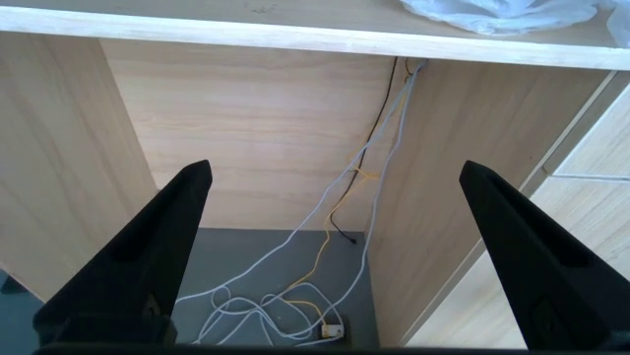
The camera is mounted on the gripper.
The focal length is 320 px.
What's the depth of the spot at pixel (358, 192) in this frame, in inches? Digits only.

43.7

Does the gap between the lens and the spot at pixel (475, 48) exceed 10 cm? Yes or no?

yes

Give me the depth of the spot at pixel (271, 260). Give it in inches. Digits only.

46.1

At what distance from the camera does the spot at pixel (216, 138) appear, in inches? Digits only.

36.9

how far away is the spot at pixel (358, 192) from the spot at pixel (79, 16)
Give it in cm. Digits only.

93.8

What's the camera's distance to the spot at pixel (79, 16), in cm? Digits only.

23.7

